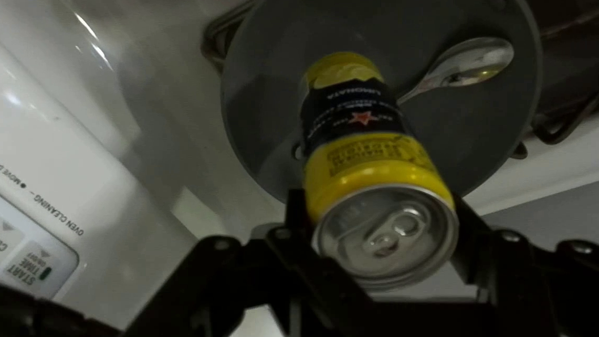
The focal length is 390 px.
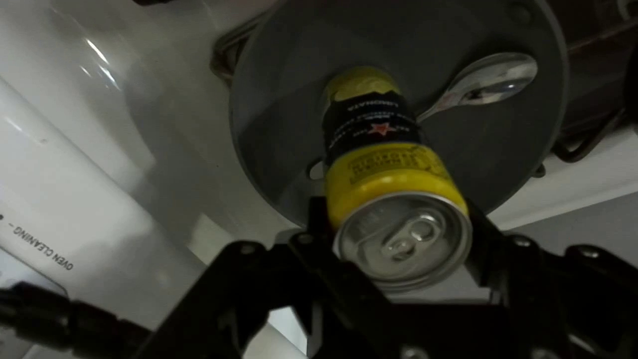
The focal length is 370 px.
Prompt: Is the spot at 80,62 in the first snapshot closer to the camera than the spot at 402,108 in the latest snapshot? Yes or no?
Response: no

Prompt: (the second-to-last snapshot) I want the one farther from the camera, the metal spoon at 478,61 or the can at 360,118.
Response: the metal spoon

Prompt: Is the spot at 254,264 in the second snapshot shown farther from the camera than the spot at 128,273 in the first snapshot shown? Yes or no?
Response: no

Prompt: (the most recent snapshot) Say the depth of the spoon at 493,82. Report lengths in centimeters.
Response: about 23.7 cm

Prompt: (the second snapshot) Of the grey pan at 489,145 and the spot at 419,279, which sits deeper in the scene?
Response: the grey pan at 489,145

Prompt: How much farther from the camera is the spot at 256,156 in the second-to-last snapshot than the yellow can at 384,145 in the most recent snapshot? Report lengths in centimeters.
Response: 14.7 cm

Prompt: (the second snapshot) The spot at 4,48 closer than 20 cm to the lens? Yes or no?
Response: no

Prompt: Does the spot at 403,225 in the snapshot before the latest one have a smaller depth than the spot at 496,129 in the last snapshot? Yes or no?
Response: yes

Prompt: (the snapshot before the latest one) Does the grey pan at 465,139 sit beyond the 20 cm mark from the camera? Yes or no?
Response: yes

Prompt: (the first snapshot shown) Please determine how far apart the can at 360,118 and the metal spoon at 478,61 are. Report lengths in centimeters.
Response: about 14.3 cm

